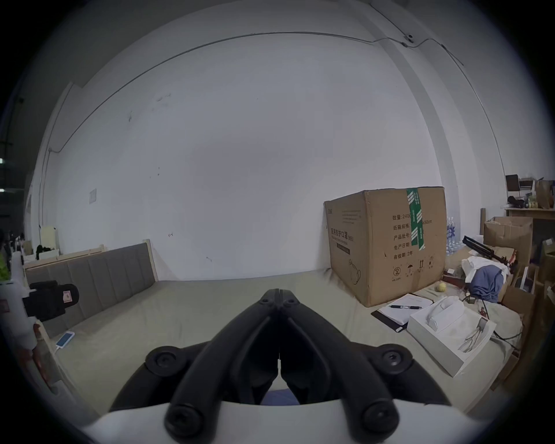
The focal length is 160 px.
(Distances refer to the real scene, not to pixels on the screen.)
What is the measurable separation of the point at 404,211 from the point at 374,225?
165 millimetres

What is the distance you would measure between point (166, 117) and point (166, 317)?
167.5 centimetres

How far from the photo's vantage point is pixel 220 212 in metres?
1.180

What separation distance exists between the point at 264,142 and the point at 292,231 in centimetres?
71.6

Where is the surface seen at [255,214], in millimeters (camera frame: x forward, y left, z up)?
(1180, 156, 59)

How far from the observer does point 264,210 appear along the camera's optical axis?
117.9 centimetres

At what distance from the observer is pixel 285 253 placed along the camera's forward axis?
118.6 cm

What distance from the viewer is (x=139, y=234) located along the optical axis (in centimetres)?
118.7

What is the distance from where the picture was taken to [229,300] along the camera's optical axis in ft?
2.652

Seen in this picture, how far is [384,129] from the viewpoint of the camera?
3.761 feet

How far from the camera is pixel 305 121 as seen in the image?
1153 millimetres

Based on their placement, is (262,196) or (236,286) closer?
(236,286)

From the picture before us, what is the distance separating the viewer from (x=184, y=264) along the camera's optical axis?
119.4 centimetres

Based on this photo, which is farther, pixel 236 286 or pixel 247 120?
pixel 247 120

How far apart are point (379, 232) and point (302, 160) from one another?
32.00 inches

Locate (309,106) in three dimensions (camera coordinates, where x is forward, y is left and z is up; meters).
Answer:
(1.147, -0.269, 0.976)

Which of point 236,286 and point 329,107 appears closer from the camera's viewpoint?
point 236,286

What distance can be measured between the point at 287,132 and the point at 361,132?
2.108ft

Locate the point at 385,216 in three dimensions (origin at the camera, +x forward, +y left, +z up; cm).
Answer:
(55.7, -42.7, 2.4)

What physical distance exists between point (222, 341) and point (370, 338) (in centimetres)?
57.2

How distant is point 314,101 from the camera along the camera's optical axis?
3.756ft
